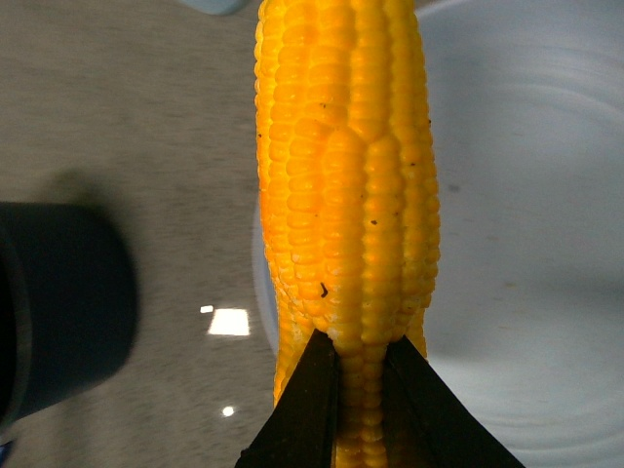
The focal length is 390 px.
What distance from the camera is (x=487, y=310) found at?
171mm

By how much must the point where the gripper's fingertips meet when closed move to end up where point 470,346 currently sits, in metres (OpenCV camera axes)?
(0.063, 0.026, 0.073)

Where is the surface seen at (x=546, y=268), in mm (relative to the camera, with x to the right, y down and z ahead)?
(98, 13, 161)

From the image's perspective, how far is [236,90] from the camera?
24.7 centimetres

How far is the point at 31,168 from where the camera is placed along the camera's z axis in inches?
14.39

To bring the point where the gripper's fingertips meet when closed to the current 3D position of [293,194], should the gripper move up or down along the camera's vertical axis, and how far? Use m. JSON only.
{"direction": "up", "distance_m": 0.032}

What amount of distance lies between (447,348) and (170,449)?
0.233 m

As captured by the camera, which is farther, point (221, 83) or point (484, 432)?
point (221, 83)

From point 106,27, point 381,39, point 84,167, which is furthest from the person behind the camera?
point 84,167

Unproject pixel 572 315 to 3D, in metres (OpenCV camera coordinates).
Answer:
(0.107, 0.031, 0.158)

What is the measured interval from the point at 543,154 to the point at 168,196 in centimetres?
23.6

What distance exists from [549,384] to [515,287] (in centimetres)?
4.3

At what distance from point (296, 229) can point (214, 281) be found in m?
0.192

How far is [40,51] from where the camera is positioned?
13.78 inches

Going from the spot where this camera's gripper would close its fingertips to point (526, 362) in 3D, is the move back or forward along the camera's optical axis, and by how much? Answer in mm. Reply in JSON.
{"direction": "forward", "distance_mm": 65}

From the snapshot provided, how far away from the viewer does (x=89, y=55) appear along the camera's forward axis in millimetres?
318

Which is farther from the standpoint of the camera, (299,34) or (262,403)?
(262,403)

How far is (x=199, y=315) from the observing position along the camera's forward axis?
273mm

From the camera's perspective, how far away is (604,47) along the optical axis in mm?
147

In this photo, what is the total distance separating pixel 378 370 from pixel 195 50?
255mm

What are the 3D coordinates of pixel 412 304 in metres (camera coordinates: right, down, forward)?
(0.023, 0.015, 0.087)

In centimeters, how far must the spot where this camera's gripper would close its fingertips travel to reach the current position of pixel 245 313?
16.3

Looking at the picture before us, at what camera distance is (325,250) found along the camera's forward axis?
0.084 m

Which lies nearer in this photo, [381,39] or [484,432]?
[484,432]

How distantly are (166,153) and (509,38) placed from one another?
22.5 cm

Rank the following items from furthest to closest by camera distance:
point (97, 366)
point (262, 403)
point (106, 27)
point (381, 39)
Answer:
1. point (106, 27)
2. point (97, 366)
3. point (262, 403)
4. point (381, 39)

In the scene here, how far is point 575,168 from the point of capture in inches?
6.15
